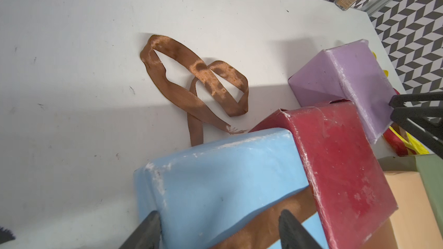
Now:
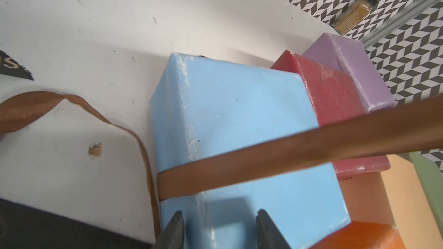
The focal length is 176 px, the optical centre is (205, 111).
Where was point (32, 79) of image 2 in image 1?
[13, 238]
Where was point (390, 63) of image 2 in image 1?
[398, 31]
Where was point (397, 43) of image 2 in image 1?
[407, 6]
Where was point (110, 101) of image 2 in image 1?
[101, 224]
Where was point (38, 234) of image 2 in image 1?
out of view
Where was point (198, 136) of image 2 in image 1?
out of view
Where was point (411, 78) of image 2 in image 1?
[422, 47]
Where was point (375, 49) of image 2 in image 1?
[382, 14]
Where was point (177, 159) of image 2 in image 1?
out of view
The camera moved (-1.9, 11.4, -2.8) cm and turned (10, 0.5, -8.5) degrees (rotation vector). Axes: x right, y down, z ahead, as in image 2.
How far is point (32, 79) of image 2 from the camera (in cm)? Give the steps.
In image 1: (13, 238)
Lens distortion: small, but non-square pixels can throw off triangulation
Estimated depth ≈ 14.4 cm
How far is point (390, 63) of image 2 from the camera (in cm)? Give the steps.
In image 1: (398, 31)
Lens distortion: small
With the camera's turn undone = (398, 31) rotated by (-10, -0.5, 8.5) degrees = (393, 93)
Parallax in y = 93 - 63 = 30 px
Pixels from centre = 93 - 111 = -18 px
Depth = (focal length * move down - pixels from centre * move ahead) / parallax = (176 * 11.4 - (-18) * (-2.8)) / 30 = (2006.4 - 50.4) / 30 = 1956 / 30 = 65.2 cm
